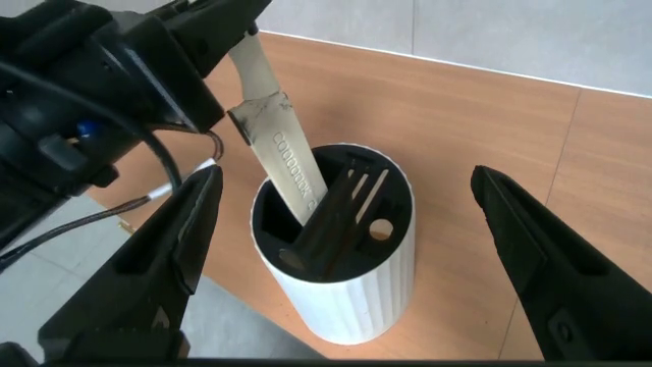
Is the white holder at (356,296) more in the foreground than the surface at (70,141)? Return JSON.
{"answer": false}

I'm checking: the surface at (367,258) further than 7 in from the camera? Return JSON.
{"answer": true}

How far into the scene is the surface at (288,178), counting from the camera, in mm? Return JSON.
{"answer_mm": 287}

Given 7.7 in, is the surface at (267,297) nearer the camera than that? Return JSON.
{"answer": false}

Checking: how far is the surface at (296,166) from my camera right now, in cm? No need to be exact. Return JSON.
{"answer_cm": 29}

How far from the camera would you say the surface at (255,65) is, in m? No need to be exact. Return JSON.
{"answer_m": 0.24}

